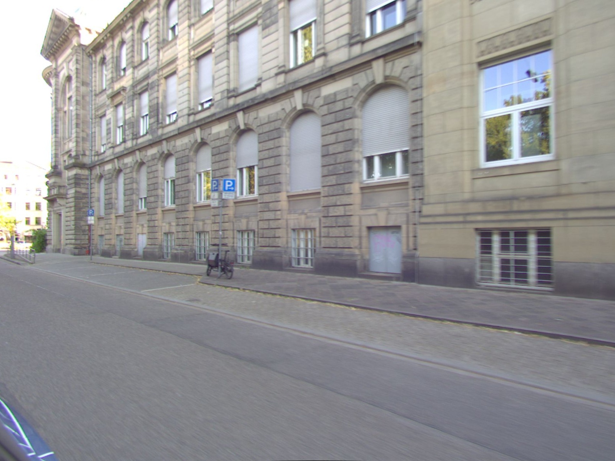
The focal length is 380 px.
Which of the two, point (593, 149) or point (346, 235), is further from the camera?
point (346, 235)

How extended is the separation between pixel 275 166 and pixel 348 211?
4.07 m

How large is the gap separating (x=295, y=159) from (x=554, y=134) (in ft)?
28.5

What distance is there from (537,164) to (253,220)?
35.4ft

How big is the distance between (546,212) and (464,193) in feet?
6.37

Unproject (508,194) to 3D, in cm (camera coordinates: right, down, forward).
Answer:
(486, -83, 911)

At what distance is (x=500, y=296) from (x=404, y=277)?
291 centimetres

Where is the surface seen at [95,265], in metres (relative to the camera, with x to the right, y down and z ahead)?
(-12.46, 1.99, 23.00)

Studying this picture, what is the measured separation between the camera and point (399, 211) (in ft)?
37.3

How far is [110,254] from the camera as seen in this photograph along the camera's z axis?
26.6m

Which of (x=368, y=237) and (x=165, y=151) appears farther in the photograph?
(x=165, y=151)

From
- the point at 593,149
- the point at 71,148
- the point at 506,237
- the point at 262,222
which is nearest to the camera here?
the point at 593,149

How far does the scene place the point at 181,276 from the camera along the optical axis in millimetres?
15205

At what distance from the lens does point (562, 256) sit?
26.5 ft

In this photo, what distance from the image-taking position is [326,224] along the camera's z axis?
43.0 ft

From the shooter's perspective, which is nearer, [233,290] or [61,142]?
[233,290]

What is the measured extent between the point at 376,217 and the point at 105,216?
74.3 ft

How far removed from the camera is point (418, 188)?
10730 mm

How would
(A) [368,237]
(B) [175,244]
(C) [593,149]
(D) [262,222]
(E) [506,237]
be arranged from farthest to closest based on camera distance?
1. (B) [175,244]
2. (D) [262,222]
3. (A) [368,237]
4. (E) [506,237]
5. (C) [593,149]

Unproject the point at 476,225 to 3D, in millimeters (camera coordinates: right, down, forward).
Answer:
(4176, -114, 9350)

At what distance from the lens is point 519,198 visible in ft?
28.9

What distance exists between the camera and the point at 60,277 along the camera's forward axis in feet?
55.8

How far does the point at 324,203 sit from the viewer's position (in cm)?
1316
